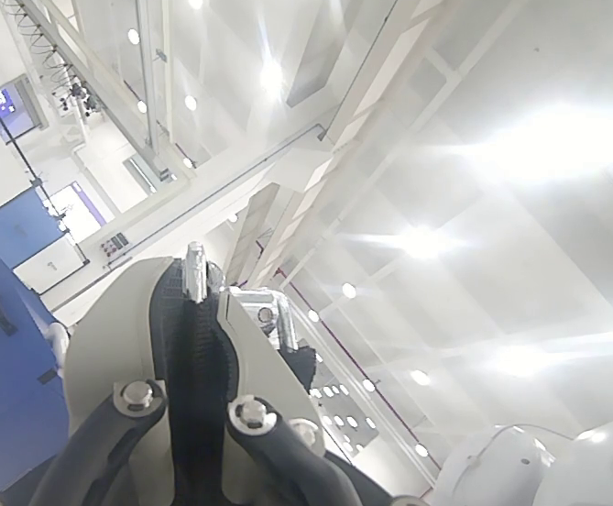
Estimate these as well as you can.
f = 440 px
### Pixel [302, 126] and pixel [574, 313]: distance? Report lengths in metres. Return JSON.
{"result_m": 3.20}

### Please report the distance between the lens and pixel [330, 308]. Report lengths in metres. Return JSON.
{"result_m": 7.51}

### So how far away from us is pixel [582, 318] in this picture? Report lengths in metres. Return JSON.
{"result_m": 4.67}

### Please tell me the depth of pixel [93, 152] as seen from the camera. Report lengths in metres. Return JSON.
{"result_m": 6.32}

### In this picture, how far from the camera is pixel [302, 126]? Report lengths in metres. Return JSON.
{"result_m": 4.81}

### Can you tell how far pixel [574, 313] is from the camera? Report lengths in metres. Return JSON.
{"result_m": 4.70}

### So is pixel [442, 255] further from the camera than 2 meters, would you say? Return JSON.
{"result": true}

